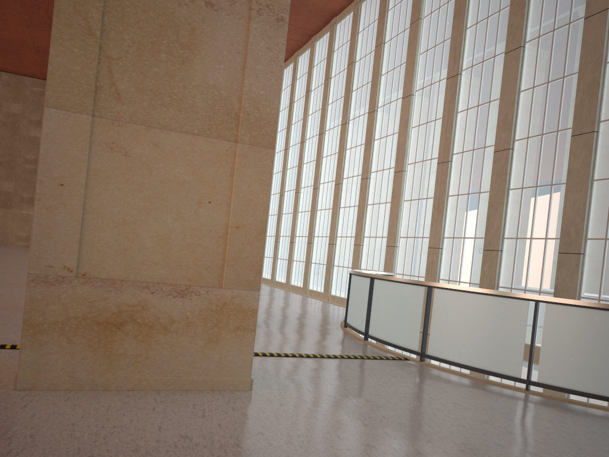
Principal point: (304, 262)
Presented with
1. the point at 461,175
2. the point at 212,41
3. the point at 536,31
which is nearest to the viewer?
the point at 212,41

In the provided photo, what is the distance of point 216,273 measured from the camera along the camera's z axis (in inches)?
293

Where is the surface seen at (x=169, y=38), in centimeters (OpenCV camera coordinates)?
(-181, -299, 703)

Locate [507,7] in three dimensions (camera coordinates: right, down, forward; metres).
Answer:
(7.30, -9.21, 18.98)

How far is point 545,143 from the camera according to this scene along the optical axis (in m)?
16.8

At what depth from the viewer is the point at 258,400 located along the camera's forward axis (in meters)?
7.21

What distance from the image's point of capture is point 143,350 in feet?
23.2

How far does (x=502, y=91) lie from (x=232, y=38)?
556 inches

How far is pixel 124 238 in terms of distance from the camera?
695cm

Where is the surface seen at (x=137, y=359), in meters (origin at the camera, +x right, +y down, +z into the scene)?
(-2.24, 1.30, 7.06)

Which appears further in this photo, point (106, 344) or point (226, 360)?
point (226, 360)

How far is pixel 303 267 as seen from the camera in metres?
34.7

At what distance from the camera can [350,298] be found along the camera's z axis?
15539 mm

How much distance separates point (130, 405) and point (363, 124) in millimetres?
24641

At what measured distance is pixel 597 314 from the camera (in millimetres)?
9014

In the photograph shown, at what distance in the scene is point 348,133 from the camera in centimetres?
3023

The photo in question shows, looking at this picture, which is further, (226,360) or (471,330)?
(471,330)

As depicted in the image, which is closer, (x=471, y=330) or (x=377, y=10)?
(x=471, y=330)

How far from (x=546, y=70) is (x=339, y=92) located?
1647 centimetres

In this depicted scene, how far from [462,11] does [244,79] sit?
1723 centimetres

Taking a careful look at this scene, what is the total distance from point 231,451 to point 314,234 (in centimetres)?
2842

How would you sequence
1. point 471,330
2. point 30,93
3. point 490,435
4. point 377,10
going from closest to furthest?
point 490,435 → point 471,330 → point 377,10 → point 30,93

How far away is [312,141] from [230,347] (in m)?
29.3
